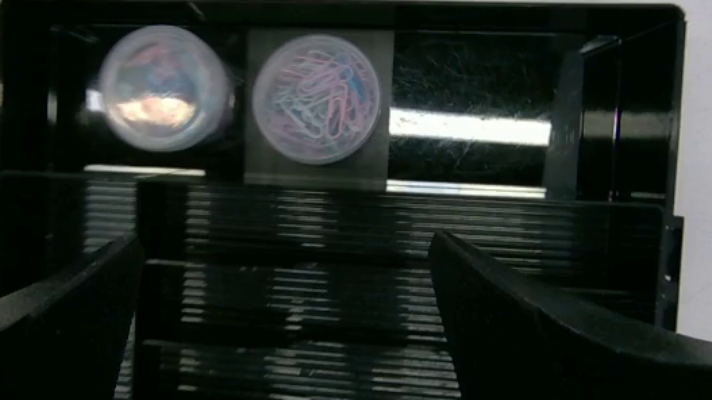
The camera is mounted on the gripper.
What forward distance along the gripper's pointing direction separates the fingertips from the tray @ (334, 10) (centimetres)?

13.9 centimetres

left or right of the jaws: the tray @ (334, 10)

right

